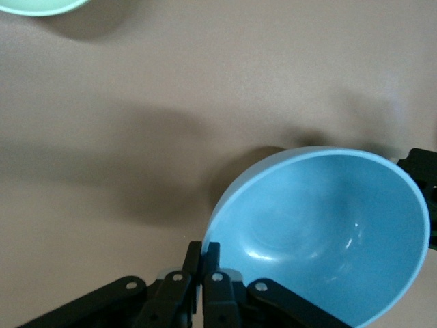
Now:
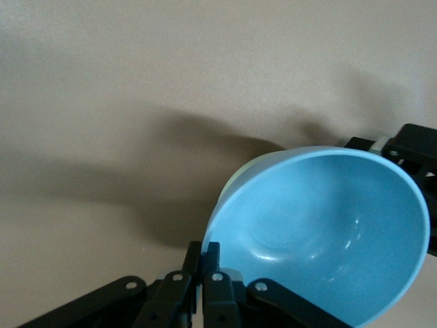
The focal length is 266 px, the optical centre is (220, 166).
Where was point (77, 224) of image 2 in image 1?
[134, 218]
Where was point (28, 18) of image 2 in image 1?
[104, 67]
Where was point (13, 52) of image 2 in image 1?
[93, 91]
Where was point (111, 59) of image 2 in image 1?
[162, 91]
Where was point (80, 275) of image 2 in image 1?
[136, 258]
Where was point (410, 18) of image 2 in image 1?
[392, 46]
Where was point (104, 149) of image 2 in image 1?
[156, 160]
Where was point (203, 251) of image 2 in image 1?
on the gripper
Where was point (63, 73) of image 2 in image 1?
[127, 104]
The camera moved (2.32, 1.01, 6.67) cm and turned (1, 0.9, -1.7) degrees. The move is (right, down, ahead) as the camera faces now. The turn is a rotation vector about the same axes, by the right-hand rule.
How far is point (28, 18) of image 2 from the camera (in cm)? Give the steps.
Same point in image 1: (104, 67)
Lens distortion: small
Corrected for the turn = (104, 67) rotated by (-1, -0.9, 1.7) degrees = (103, 68)
Parallax in x = 103 - 28 = 75 px
Pixels from centre = 103 - 220 = -117 px
Depth = (focal length * move right - pixels from centre * move ahead) / parallax = (266 * 2.32 - (-117) * 6.67) / 75 = (617.12 - (-780.39)) / 75 = 1397.51 / 75 = 18.6 cm
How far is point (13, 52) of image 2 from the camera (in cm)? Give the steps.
Same point in image 1: (93, 91)
Lens distortion: small
Corrected for the turn = (93, 91) rotated by (-1, -0.9, 1.7) degrees = (91, 92)
Parallax in x = 91 - 13 = 78 px
Pixels from centre = 91 - 220 = -129 px
Depth = (focal length * move right - pixels from centre * move ahead) / parallax = (266 * 2.32 - (-129) * 6.67) / 78 = (617.12 - (-860.43)) / 78 = 1477.55 / 78 = 18.9 cm
